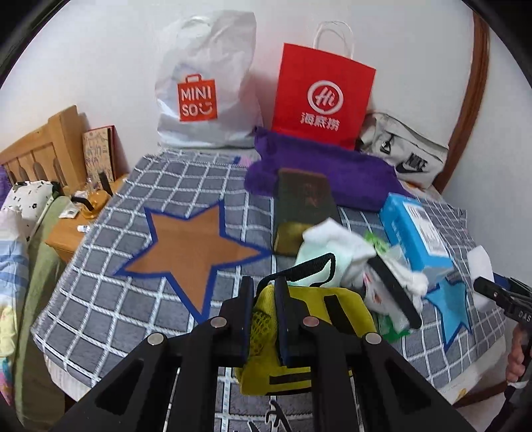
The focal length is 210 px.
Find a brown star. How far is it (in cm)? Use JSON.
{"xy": [196, 256], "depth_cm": 24.3}
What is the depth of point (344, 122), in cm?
42.7
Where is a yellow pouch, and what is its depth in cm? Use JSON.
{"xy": [314, 300], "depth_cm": 11.7}
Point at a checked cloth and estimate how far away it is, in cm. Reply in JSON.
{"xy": [100, 299], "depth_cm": 17.3}
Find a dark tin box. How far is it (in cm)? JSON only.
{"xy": [304, 203], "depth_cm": 24.3}
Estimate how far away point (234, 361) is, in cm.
6.2
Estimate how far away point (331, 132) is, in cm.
45.3
